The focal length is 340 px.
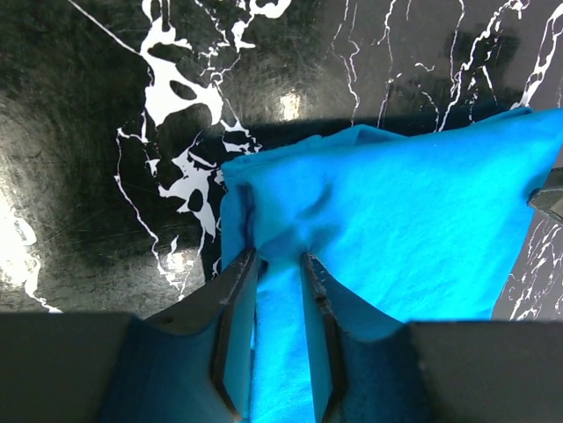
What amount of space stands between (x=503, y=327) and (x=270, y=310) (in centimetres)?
13.1

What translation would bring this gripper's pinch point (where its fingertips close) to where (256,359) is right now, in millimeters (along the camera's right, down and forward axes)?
(-11, 50, 15)

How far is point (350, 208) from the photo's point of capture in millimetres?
149

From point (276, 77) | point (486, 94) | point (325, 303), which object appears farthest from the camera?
point (486, 94)

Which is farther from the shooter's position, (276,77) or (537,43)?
(537,43)

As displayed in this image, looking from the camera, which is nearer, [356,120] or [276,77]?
[276,77]

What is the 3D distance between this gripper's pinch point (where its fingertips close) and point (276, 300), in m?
0.021

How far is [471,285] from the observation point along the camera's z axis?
0.226 m

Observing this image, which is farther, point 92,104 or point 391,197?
point 391,197

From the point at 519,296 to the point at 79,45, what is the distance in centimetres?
42.0

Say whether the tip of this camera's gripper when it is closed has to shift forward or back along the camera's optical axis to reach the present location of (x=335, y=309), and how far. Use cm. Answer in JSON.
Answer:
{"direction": "back", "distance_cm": 6.5}

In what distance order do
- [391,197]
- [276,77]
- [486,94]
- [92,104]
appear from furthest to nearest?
[486,94]
[391,197]
[276,77]
[92,104]

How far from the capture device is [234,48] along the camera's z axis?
0.123 meters

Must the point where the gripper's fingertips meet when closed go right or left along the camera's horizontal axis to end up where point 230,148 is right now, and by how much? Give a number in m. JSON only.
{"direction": "left", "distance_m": 0.019}

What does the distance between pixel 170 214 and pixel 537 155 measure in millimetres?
204

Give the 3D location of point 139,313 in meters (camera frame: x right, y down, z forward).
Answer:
(-0.063, 0.043, 0.150)

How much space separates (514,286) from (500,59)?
0.240 m

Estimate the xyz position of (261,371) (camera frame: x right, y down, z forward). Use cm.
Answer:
(-1.1, 7.8, 17.0)

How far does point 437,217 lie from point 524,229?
97 millimetres

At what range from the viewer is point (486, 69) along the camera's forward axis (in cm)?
18.9

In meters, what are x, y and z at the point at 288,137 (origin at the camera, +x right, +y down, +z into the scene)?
(0.002, -0.033, 0.149)

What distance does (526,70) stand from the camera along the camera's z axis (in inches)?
8.12

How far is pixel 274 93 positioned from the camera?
13.7cm

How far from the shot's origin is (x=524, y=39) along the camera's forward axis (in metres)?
0.194

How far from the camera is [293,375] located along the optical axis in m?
0.183

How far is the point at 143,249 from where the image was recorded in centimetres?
13.9

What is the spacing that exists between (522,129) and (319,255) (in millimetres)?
136
